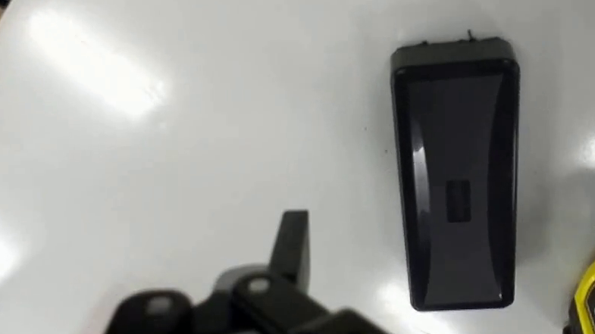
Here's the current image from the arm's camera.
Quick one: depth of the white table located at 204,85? Approx. 0.252m
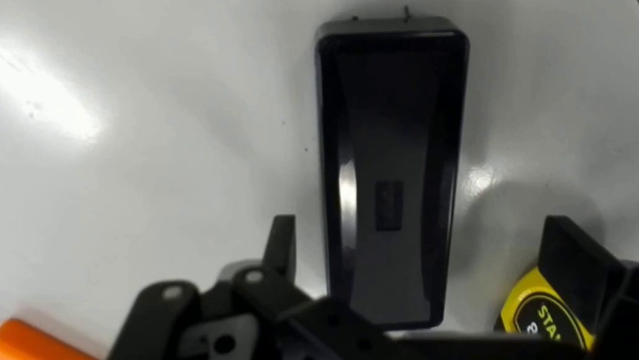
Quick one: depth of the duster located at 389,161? Approx. 0.157m
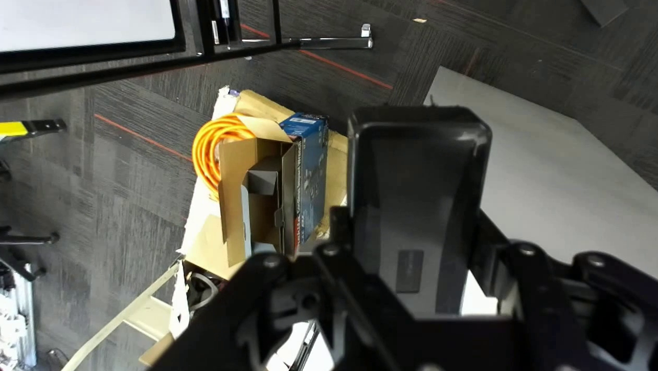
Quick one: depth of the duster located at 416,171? Approx. 0.137m
